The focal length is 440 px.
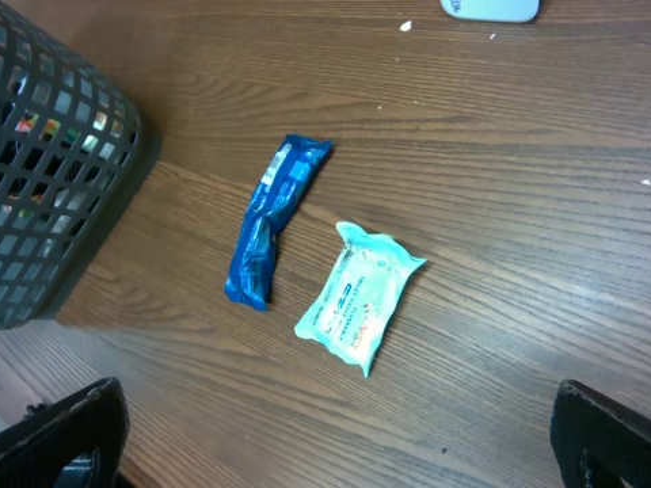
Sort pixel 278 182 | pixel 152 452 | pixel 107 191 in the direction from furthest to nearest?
1. pixel 107 191
2. pixel 152 452
3. pixel 278 182

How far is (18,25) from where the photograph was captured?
0.442m

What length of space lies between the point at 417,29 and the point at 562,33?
137 millimetres

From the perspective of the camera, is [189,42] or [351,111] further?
[189,42]

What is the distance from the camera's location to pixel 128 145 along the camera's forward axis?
0.562 metres

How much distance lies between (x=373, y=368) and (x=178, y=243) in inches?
11.44

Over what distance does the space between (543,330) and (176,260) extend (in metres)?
0.408

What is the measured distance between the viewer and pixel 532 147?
1.208 ft

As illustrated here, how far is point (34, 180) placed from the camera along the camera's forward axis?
1.626ft

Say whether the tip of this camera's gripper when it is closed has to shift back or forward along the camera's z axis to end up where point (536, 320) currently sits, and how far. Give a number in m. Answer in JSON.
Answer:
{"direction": "forward", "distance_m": 0.249}

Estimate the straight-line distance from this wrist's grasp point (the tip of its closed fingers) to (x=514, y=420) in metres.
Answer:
0.303

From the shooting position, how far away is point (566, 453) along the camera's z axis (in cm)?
8.8

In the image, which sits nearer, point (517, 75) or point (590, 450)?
point (590, 450)

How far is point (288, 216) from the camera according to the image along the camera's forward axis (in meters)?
0.461

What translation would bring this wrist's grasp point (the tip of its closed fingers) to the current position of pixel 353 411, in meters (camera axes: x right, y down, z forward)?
(0.024, 0.119, 0.308)

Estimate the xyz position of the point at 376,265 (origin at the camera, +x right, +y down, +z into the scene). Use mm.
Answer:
(46, 19, 390)

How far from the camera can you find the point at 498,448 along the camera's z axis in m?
0.341

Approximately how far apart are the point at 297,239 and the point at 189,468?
0.276 m

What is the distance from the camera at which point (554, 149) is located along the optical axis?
1.180 ft

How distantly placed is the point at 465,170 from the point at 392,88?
0.392 ft

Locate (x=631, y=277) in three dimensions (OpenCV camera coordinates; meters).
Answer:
(0.227, 0.025, 0.318)

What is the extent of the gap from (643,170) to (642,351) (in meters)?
0.136

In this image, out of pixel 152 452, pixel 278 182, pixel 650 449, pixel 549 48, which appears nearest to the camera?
pixel 650 449

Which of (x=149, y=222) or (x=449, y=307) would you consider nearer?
(x=449, y=307)

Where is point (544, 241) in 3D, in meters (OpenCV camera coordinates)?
(0.178, -0.002, 0.351)

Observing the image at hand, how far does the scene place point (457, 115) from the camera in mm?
405

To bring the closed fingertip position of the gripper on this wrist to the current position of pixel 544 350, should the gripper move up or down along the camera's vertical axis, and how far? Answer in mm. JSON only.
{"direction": "down", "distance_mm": 49}
